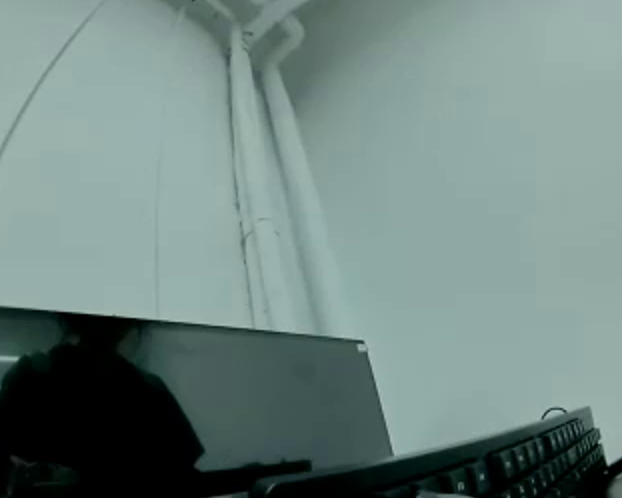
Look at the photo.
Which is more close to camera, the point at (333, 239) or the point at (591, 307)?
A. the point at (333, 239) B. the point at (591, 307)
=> B
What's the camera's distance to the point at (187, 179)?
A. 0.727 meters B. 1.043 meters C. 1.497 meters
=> A
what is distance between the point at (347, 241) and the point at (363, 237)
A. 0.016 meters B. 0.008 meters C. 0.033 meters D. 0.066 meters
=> D
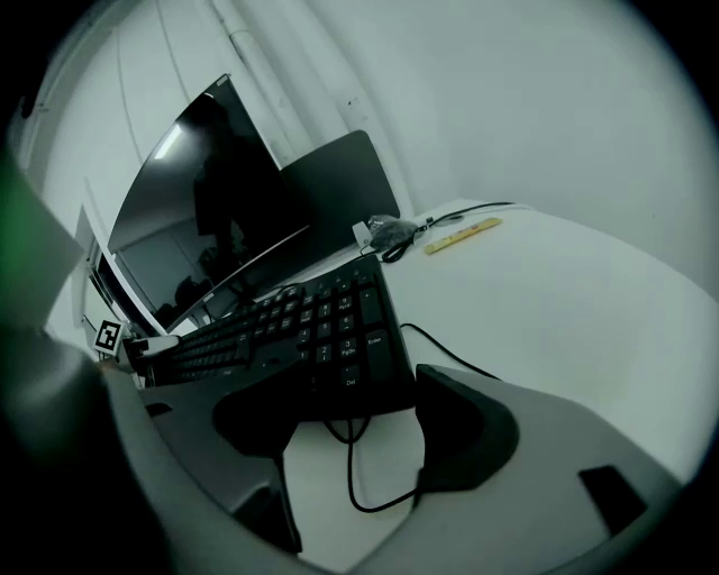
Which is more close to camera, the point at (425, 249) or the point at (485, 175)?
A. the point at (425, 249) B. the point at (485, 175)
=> A
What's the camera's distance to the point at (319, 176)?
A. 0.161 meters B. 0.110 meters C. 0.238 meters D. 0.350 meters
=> D
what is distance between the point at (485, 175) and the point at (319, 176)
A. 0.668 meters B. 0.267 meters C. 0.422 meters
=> C
